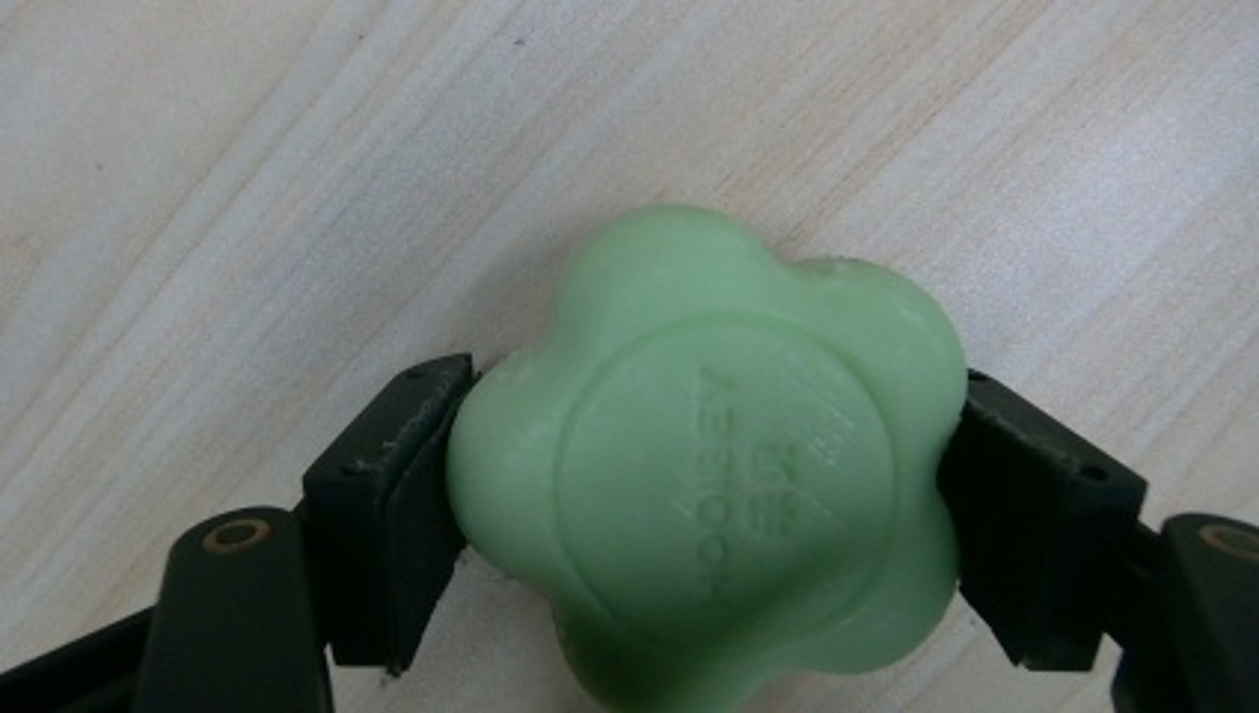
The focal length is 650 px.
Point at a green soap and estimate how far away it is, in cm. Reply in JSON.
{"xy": [696, 447], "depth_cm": 6.9}
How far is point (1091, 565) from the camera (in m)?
0.067
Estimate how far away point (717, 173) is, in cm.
10.4
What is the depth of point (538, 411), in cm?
7.0
